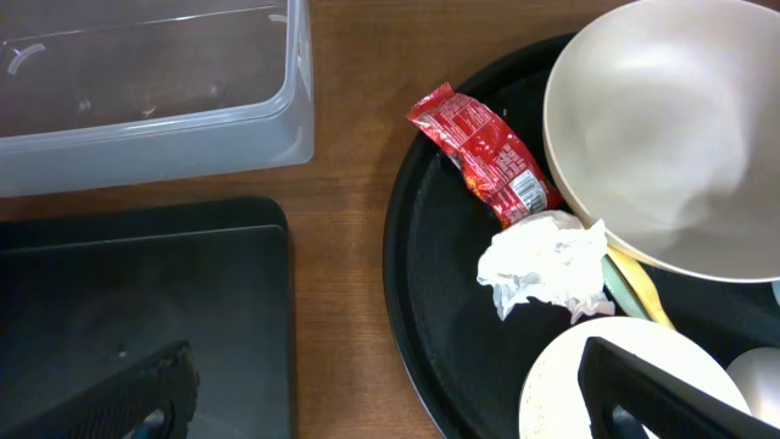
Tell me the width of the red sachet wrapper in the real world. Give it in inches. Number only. 1.8
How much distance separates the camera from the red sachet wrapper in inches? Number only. 10.9
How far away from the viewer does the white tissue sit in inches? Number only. 9.7
